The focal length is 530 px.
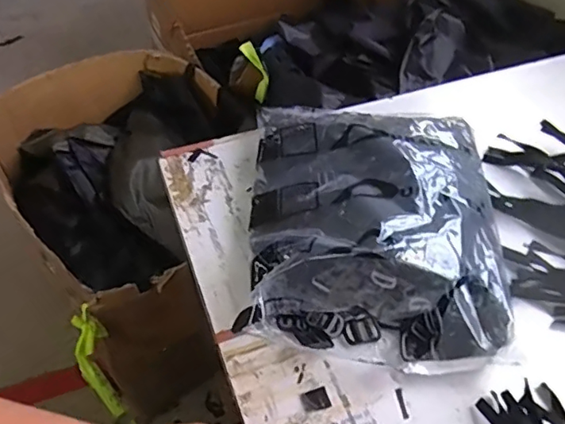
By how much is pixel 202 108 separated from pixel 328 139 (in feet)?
1.92

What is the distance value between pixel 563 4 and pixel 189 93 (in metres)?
0.76

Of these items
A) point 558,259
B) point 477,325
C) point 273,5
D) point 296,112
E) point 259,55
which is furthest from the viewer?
point 273,5

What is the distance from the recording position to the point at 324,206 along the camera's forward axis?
55.5cm

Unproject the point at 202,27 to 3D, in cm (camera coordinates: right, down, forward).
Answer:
(-21.1, -48.9, 141.4)

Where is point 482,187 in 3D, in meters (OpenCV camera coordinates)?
(0.219, -0.027, 0.579)

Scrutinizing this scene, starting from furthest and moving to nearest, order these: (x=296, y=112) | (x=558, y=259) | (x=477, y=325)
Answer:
1. (x=296, y=112)
2. (x=558, y=259)
3. (x=477, y=325)

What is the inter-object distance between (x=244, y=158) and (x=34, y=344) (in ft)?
2.96

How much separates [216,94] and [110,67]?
234mm

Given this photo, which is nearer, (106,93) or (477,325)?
(477,325)

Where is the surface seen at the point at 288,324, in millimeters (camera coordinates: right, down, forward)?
(6, 109, 515)

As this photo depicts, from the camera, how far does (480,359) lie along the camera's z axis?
484 millimetres

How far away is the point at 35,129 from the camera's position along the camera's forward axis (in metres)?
1.15

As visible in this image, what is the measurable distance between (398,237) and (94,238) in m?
0.76

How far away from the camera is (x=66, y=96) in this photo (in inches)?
44.37

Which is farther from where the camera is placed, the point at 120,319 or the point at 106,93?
the point at 106,93

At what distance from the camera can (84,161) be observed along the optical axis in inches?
43.51

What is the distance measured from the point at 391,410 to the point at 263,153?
0.32 metres

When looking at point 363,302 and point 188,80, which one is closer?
point 363,302

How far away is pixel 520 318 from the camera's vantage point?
535mm

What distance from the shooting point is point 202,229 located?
598 millimetres

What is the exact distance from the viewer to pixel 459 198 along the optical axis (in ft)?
1.77

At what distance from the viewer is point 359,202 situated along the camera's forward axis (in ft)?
1.79
